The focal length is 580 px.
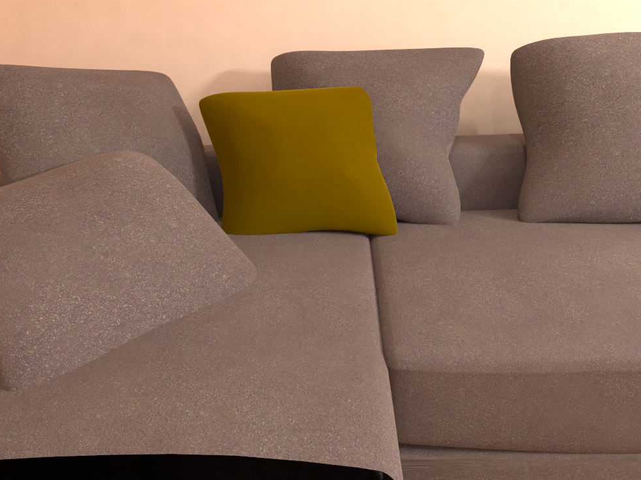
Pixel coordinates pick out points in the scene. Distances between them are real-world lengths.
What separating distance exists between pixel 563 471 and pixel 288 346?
654mm

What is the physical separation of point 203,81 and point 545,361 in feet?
5.92

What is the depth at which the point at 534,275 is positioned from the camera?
141 centimetres

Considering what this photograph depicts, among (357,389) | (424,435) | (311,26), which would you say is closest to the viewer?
(357,389)

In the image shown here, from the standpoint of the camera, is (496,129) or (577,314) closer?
(577,314)

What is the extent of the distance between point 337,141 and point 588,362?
3.18 ft

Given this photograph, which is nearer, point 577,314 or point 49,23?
point 577,314

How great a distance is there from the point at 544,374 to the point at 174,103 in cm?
149

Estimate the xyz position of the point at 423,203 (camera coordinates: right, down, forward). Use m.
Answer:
(0.33, -0.12, 1.87)

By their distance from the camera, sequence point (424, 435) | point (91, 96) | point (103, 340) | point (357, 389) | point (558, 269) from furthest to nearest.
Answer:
point (91, 96)
point (558, 269)
point (424, 435)
point (103, 340)
point (357, 389)

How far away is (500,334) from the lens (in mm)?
1205

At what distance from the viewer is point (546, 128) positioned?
73.0 inches

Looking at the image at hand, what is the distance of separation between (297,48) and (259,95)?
0.59 metres

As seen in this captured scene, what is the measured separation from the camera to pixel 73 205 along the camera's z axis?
126 cm

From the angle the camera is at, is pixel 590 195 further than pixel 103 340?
Yes

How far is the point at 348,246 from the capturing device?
5.64 feet

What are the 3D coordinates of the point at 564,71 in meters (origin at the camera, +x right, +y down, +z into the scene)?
(0.76, -0.53, 1.81)

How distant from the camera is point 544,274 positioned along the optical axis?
4.63 ft

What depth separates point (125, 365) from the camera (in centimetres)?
109

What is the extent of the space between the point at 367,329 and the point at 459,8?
61.4 inches

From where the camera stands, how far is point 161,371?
1066 millimetres

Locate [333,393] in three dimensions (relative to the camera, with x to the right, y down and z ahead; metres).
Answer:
(0.02, 0.27, 1.03)

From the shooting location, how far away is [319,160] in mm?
1758
